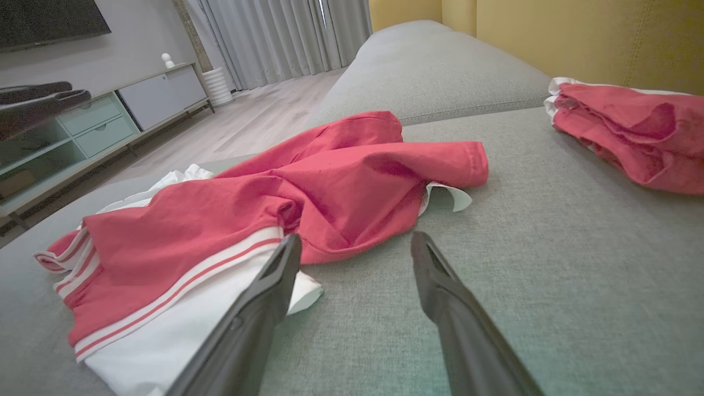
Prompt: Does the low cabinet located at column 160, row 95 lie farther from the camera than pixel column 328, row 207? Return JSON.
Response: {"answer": true}

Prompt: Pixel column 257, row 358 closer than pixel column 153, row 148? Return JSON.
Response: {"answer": true}

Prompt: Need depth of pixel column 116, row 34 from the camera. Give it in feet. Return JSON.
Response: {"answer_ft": 7.1}

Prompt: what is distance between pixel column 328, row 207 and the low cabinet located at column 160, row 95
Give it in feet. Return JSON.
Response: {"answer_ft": 9.0}

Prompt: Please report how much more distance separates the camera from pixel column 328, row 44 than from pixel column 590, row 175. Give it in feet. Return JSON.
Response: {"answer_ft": 9.9}

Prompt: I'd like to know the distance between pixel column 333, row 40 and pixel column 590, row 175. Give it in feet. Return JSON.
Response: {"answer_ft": 12.0}

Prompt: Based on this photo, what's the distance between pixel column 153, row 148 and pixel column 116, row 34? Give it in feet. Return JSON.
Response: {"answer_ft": 3.4}

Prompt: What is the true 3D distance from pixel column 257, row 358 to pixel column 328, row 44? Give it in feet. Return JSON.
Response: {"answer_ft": 12.5}

